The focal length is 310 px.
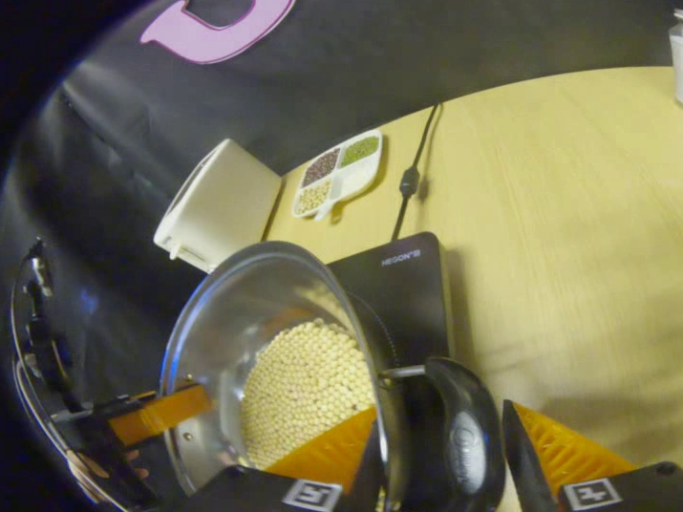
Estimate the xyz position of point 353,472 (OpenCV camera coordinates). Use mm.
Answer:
(-4, 81, 80)

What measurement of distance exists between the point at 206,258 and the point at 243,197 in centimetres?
12.6

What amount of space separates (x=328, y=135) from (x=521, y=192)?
14.76 inches

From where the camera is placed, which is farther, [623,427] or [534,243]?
[534,243]

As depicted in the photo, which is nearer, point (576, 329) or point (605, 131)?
point (576, 329)

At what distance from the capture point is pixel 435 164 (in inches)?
14.00

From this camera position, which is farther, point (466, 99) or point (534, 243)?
point (466, 99)

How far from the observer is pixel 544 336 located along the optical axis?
7.10 inches

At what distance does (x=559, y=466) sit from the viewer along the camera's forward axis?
57 mm

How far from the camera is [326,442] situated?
10.4 centimetres

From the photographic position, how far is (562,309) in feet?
0.59

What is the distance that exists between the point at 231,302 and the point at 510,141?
1.168ft

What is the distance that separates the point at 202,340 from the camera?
27.4cm

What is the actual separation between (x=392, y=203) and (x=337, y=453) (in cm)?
31.6

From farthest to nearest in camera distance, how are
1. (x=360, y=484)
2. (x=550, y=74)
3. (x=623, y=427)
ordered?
(x=550, y=74) → (x=623, y=427) → (x=360, y=484)

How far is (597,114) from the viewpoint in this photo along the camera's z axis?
0.24 metres

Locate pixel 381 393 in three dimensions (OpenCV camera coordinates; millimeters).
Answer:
(13, 64, 115)

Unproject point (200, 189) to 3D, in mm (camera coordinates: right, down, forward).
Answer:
(-228, -116, 429)

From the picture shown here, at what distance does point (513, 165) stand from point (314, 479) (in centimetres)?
34.4

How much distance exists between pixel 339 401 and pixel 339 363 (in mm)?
31

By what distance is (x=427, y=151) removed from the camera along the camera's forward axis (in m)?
0.38

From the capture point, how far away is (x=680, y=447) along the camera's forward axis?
61 mm

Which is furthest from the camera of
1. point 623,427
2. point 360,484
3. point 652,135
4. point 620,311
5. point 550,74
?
point 550,74
